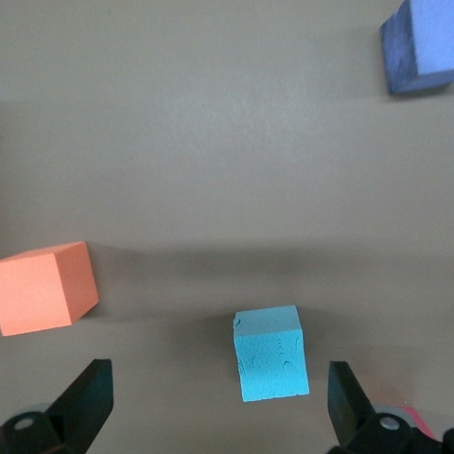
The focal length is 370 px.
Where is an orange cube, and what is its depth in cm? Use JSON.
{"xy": [41, 288], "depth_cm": 29.8}
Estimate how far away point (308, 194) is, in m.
0.346
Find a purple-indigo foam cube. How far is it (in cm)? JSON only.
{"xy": [439, 43], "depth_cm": 27.1}
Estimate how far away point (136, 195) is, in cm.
34.6
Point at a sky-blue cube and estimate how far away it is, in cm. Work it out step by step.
Location: (269, 354)
Edge pixels: (264, 308), (275, 397)
Apparent size = √((275 − 264)² + (397 − 308)²) = 90 px
True size ≈ 8.0 cm
Depth = focal length × true size ÷ apparent size = 370 × 8.0 ÷ 90 = 32.9 cm
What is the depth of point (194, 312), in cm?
36.3
